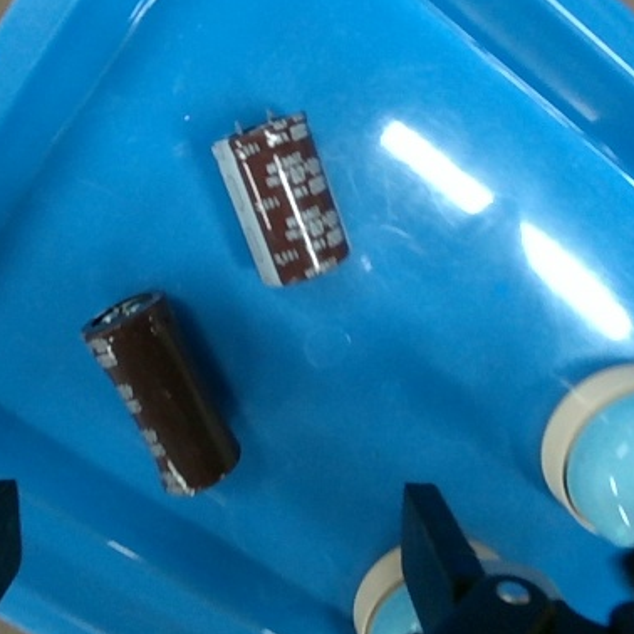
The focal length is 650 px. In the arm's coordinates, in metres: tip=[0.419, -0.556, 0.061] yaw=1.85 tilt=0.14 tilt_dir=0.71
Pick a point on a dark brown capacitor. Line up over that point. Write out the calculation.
Dark brown capacitor: pixel (161, 391)
Spot straight below the gripper: (211, 444)
Gap right in the picture ≈ -0.014 m
Gap up in the picture ≈ 0.020 m
Picture right, in the arm's axes = (cos(yaw), sin(yaw)) = (cos(1.85), sin(1.85)) = (-0.276, 0.961)
Picture up, in the arm's axes = (-sin(yaw), cos(yaw)) = (-0.961, -0.276)
Move = gap right · picture right + gap up · picture up = -0.014 · (-0.276, 0.961) + 0.020 · (-0.961, -0.276) = (-0.015, -0.019) m
Target = tip + move = (0.419, -0.556) + (-0.015, -0.019) = (0.404, -0.575) m
Distance to move = √((-0.015)² + (-0.019)²) = 0.024 m
Lined up before the move (within 0.02 m)? 0.024 ≥ 0.02, so no
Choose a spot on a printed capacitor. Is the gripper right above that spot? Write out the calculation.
Printed capacitor: pixel (282, 197)
Spot straight below the gripper: (211, 444)
Gap right in the picture ≈ 0.023 m
Gap up in the picture ≈ 0.077 m
Picture right, in the arm's axes = (cos(yaw), sin(yaw)) = (cos(1.85), sin(1.85)) = (-0.276, 0.961)
Picture up, in the arm's axes = (-sin(yaw), cos(yaw)) = (-0.961, -0.276)
Move = gap right · picture right + gap up · picture up = 0.023 · (-0.276, 0.961) + 0.077 · (-0.961, -0.276) = (-0.080, 0.001) m
Target = tip + move = (0.419, -0.556) + (-0.080, 0.001) = (0.339, -0.555) m
Distance to move = √((-0.080)² + 0.001²) = 0.080 m
Lined up (within 0.02 m)? 0.080 ≥ 0.02, so no
